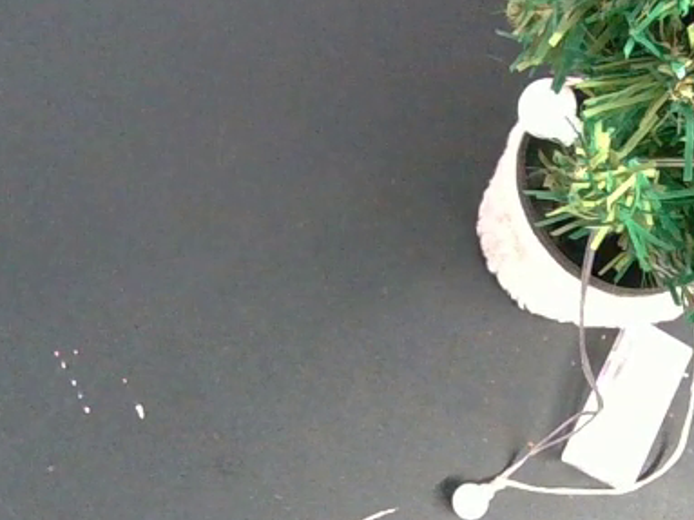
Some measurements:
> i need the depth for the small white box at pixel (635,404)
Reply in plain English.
It's about 320 millimetres away.
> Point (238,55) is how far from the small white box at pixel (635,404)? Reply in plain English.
It comes to 254 millimetres.
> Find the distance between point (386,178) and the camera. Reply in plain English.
Roughly 353 millimetres.
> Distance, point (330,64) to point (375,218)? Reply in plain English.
The distance is about 83 millimetres.
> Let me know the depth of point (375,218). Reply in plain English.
Point (375,218) sits about 346 millimetres away.
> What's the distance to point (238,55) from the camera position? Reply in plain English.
That's 362 millimetres.
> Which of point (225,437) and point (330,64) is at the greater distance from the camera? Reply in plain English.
Point (330,64) sits farther back.
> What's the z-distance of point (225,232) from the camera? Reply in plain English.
About 334 millimetres.
